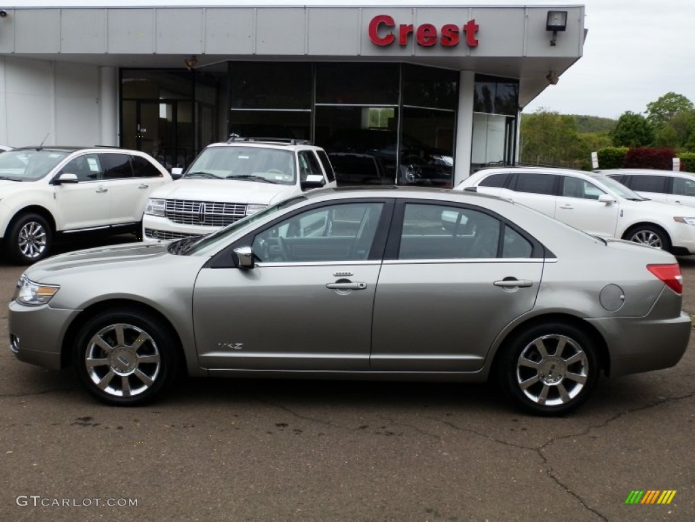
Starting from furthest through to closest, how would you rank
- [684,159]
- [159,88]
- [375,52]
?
[684,159], [159,88], [375,52]

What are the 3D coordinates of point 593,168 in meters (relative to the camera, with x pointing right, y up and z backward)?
(7.43, 2.80, -22.11)

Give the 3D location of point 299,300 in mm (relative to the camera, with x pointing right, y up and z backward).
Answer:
(-317, -263, -4859)

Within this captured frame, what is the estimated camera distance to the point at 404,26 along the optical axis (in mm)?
17625

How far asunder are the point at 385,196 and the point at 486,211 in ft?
2.36

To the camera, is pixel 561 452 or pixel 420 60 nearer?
pixel 561 452

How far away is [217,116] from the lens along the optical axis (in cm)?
2283

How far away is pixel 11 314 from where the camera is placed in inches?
200

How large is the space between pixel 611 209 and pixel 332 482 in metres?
9.88

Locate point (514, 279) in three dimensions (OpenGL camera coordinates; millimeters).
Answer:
(1123, -121, -4914)

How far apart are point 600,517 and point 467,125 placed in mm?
17363

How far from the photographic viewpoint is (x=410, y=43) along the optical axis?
1781cm

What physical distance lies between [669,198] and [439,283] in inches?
452

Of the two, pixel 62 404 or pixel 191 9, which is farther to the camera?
pixel 191 9

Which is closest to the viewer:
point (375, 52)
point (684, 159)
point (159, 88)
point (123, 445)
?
point (123, 445)

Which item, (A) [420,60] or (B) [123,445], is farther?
(A) [420,60]

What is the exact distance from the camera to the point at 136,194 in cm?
1231

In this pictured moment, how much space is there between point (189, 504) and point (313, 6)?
1583 centimetres

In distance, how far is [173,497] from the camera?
378 centimetres

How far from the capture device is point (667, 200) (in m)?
14.7

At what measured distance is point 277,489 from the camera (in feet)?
12.8

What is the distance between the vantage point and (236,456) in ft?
14.1

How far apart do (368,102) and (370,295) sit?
49.2 ft
